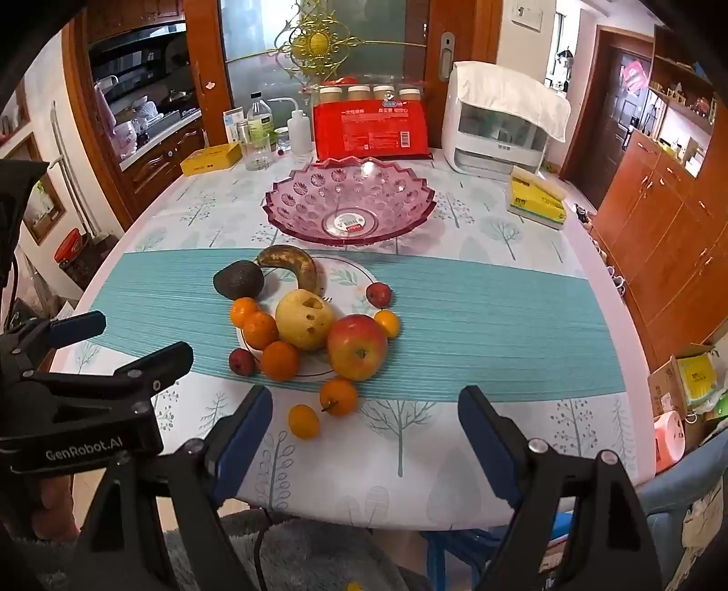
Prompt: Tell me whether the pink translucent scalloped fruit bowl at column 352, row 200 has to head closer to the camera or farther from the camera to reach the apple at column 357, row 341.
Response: Closer.

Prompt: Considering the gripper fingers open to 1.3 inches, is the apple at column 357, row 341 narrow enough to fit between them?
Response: No.

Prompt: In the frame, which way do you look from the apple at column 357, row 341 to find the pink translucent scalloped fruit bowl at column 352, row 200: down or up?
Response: Up.

